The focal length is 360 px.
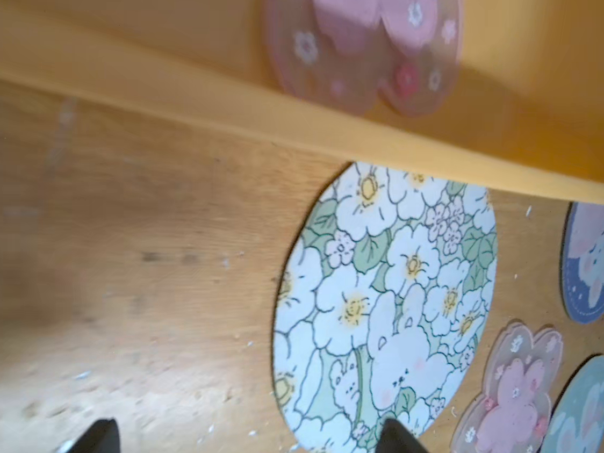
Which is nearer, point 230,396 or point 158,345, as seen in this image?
point 158,345

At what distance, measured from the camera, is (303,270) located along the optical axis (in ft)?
0.549

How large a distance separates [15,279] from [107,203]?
1.37 inches

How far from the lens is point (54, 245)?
10.0cm

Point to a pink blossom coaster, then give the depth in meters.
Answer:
(375,2), 0.159 meters

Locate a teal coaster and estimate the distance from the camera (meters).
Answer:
(574, 443), 0.450 meters

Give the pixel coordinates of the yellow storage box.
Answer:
(213, 113)

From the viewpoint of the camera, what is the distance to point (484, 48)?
0.696 ft

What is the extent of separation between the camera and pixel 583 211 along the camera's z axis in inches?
13.93

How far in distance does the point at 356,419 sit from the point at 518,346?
175 mm

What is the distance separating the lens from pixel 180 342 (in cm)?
13.4

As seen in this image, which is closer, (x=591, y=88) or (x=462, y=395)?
(x=591, y=88)

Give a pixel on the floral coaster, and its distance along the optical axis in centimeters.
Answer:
[386, 308], 21.2 centimeters

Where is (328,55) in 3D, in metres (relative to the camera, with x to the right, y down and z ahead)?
(0.009, -0.063, 0.148)

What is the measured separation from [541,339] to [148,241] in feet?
1.135

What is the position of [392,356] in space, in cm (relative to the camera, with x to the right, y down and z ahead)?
(4.9, 7.0, 22.2)

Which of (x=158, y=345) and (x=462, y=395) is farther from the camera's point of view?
(x=462, y=395)

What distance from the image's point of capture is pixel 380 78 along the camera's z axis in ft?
0.549

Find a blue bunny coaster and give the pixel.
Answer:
(601, 253)

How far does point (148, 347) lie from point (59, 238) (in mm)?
49

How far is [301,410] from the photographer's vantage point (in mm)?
182

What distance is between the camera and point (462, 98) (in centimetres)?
20.8
